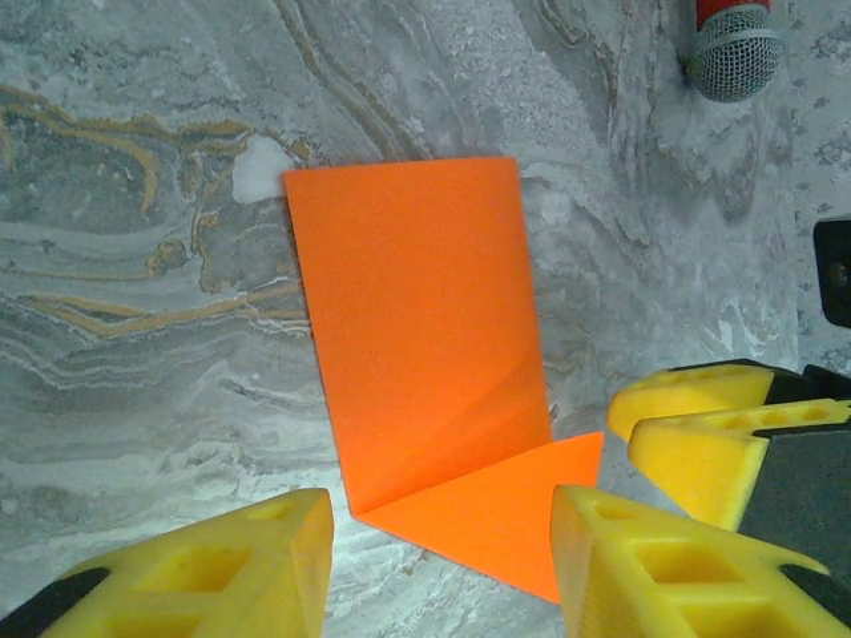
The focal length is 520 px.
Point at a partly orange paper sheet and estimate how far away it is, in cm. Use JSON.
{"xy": [415, 253], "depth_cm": 16.9}
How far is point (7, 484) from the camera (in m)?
0.10
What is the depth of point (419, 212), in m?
0.17
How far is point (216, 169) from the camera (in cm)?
12.5
